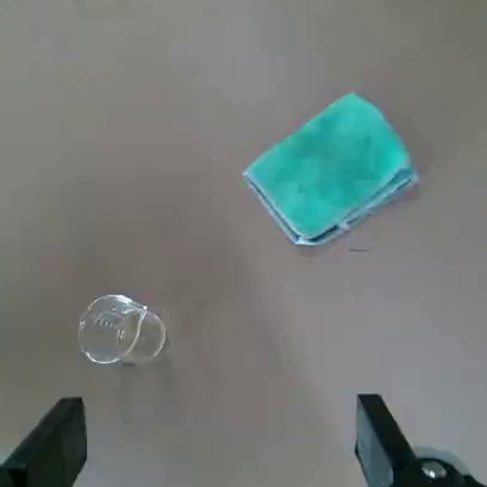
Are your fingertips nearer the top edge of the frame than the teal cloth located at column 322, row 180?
No

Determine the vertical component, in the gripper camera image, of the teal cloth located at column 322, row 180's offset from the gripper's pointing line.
75 mm up

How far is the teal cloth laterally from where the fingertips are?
80 mm right

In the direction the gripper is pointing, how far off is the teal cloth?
Roughly 323 mm

